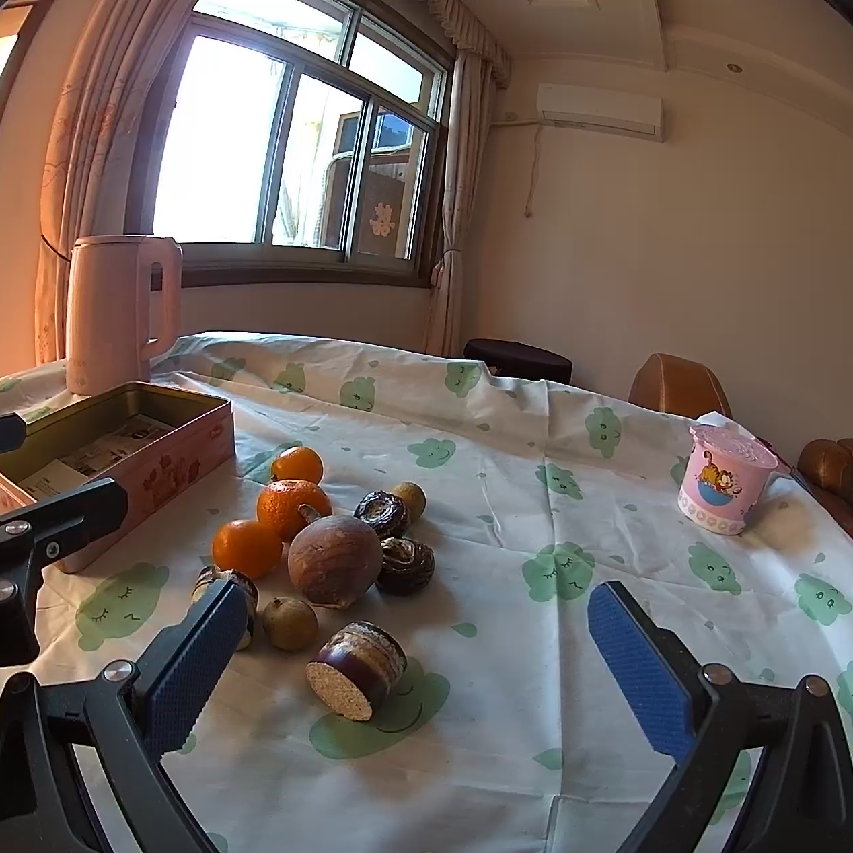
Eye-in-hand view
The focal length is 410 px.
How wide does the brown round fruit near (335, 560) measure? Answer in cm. 4.7 cm
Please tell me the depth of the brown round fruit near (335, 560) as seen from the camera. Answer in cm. 18.5 cm
